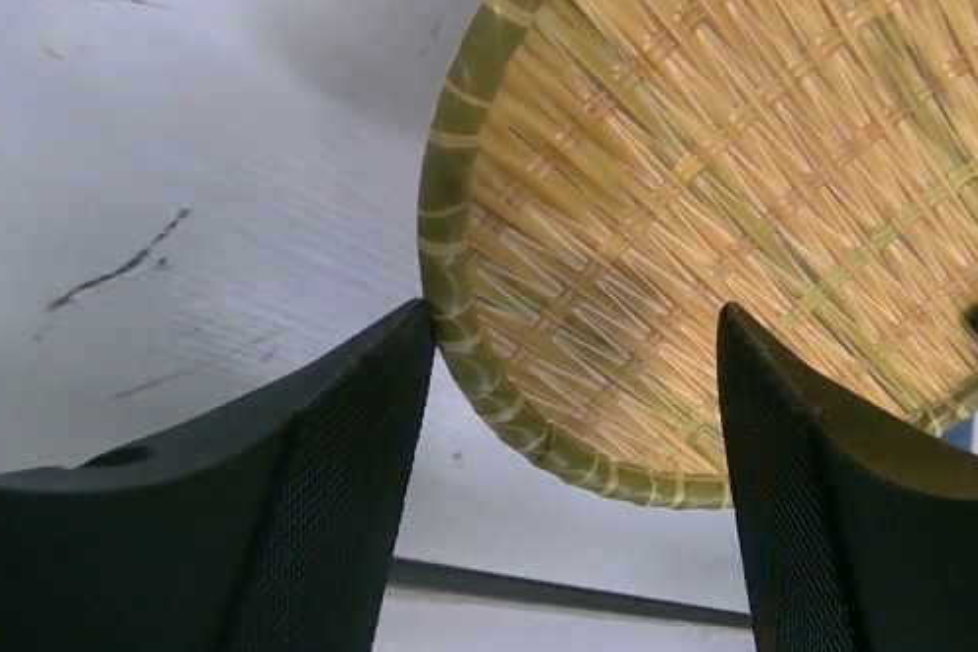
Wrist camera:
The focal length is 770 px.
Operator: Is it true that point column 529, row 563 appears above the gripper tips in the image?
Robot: No.
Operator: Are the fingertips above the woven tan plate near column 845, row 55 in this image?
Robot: No.
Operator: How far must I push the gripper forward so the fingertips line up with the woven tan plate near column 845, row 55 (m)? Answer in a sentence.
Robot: Projected onto the approach axis, the distance from the fingertips to the woven tan plate near column 845, row 55 comes to 0.044 meters.
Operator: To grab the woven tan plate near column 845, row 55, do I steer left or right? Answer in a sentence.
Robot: With respect to the fingers, the woven tan plate near column 845, row 55 is located on the right.
